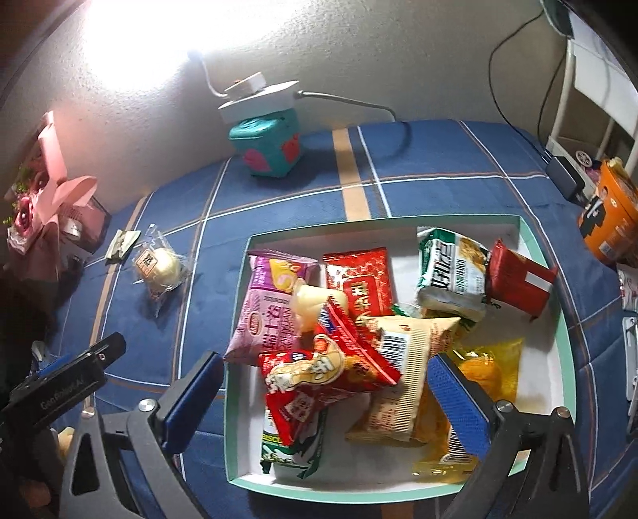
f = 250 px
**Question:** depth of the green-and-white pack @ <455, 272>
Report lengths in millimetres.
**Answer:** 160 mm

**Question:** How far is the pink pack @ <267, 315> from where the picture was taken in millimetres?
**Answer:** 188 mm

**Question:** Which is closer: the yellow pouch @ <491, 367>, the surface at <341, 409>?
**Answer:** the yellow pouch @ <491, 367>

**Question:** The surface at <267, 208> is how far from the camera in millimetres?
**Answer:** 302 mm

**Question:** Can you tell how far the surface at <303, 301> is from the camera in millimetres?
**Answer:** 181 mm

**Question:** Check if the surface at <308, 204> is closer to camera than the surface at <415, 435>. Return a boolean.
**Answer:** false

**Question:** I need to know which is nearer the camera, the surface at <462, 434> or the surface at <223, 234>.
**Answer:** the surface at <462, 434>

